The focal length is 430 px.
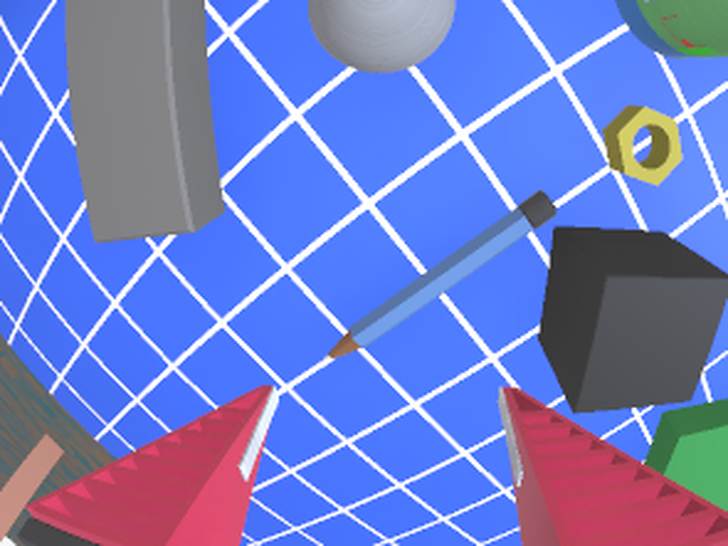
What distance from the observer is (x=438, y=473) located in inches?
8.07

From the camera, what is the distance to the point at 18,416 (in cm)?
156.0

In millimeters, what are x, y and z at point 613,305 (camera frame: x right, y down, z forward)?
(70, 9, 107)

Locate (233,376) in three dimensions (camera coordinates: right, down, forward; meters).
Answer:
(-0.062, 0.048, 0.193)

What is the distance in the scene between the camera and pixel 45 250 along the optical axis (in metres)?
0.18

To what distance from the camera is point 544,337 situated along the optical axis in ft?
0.52

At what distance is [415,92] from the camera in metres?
0.14

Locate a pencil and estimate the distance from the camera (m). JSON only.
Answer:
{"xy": [447, 273], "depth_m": 0.151}

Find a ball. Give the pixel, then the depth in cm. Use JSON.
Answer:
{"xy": [381, 3], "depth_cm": 9.2}

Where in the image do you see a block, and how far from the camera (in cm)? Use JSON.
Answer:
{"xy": [141, 53], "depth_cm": 11.3}

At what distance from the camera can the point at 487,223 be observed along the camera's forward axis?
153 millimetres

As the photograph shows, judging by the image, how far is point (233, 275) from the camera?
0.17 meters

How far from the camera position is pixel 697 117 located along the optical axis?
0.411 feet

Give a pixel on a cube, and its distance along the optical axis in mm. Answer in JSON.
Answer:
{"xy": [628, 317], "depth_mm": 108}

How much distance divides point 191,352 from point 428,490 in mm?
142

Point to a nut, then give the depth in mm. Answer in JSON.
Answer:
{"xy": [660, 144], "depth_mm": 127}
